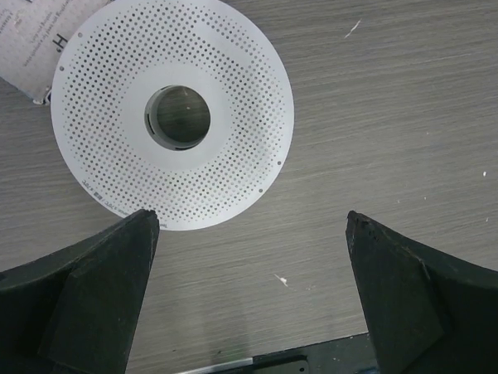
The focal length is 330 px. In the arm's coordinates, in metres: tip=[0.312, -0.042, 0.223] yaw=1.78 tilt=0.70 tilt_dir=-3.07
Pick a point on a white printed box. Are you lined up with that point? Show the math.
White printed box: at (34, 25)
Going straight down, the gripper lands at: (234, 168)
Offset right in the image: about -0.165 m
Offset up in the image: about 0.121 m
Image right, in the arm's axes = (cos(yaw), sin(yaw)) = (cos(1.78), sin(1.78)) = (-0.208, 0.978)
Image up, in the arm's axes = (-sin(yaw), cos(yaw)) = (-0.978, -0.208)
Move = offset right * image right + offset up * image up = -0.165 * (-0.208, 0.978) + 0.121 * (-0.978, -0.208) = (-0.084, -0.187) m
Target = tip + move = (0.312, -0.042) + (-0.084, -0.187) = (0.228, -0.229) m
Length of the move = sqrt((-0.084)^2 + (-0.187)^2) = 0.205 m
Lined up (within 0.02 m)? 0.205 >= 0.02, so no
